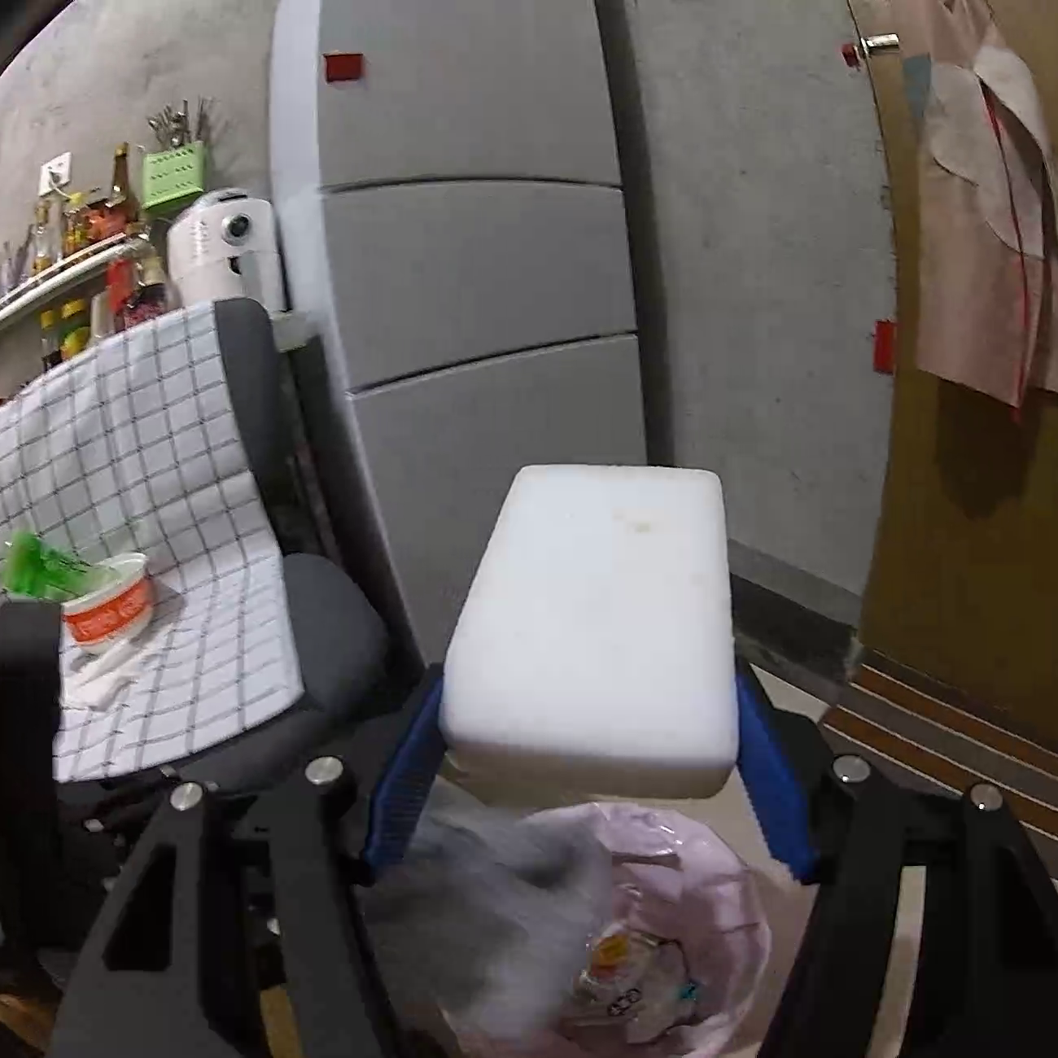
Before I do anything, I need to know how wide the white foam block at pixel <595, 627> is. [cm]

6.7 centimetres.

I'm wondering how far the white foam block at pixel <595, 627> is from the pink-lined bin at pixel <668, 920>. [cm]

36.7 centimetres.

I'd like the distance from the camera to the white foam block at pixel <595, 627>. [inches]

4.5 inches.

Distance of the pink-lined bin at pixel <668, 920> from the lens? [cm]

32.9 centimetres.

